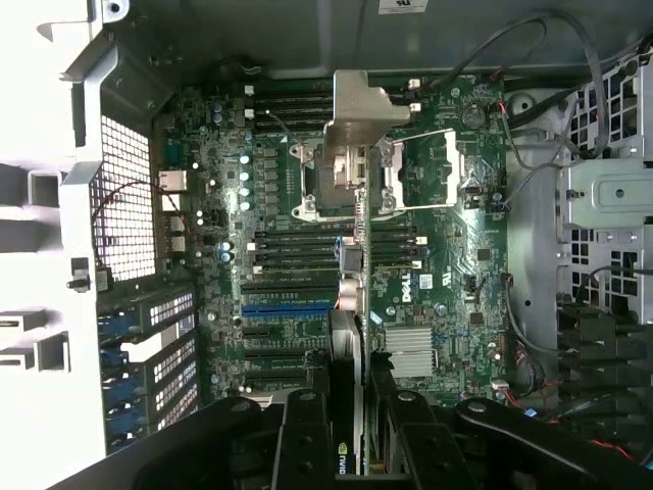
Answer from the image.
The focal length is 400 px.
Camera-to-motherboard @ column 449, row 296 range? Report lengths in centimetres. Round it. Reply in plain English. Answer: From the lens, the motherboard @ column 449, row 296 is about 36 cm away.
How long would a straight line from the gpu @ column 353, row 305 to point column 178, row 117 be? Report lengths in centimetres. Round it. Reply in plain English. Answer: In the real scene, the gpu @ column 353, row 305 and point column 178, row 117 are separated by 29 cm, point to point.
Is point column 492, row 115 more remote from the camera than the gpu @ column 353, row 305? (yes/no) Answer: yes
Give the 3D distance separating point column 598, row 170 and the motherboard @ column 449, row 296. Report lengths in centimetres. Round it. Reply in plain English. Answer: Taking depth into account, point column 598, row 170 and the motherboard @ column 449, row 296 are 15 cm apart.
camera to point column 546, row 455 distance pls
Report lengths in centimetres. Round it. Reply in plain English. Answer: Point column 546, row 455 appears at a camera distance of 8 cm.
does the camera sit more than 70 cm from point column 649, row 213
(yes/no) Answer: no
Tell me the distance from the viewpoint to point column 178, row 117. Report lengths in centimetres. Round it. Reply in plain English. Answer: Point column 178, row 117 has a depth from the camera of 36 cm.
